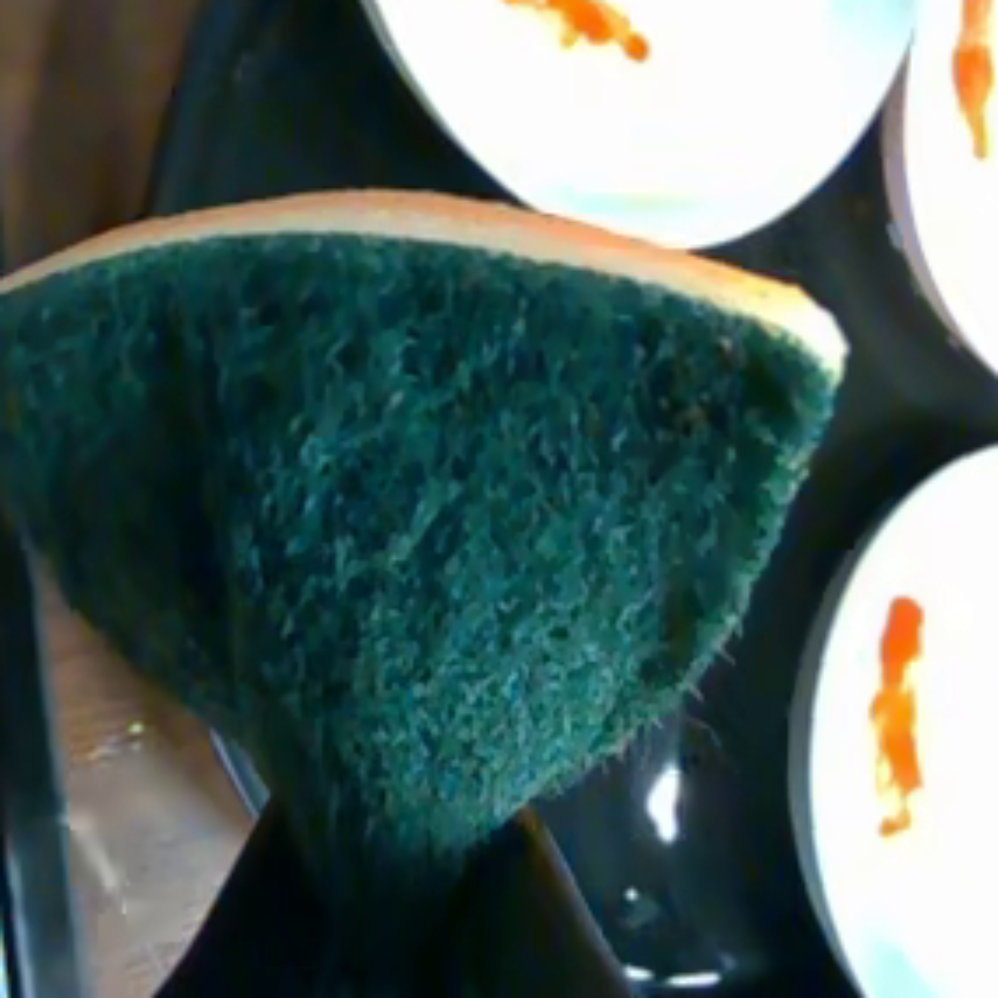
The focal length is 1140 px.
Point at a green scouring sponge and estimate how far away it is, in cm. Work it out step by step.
Pixel: (393, 432)
Endpoints: (146, 672), (691, 256)
Size in pixels = √((691 - 146)² + (672 - 256)²) = 686 px
True size ≈ 4.5 cm
Distance = focal length · true size / size in pixels = 1140 · 4.5 / 686 = 7.5 cm
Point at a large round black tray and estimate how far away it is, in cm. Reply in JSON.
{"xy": [292, 117], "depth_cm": 23.6}
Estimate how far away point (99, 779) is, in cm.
22.6
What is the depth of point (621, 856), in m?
0.286
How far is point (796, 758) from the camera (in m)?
0.294
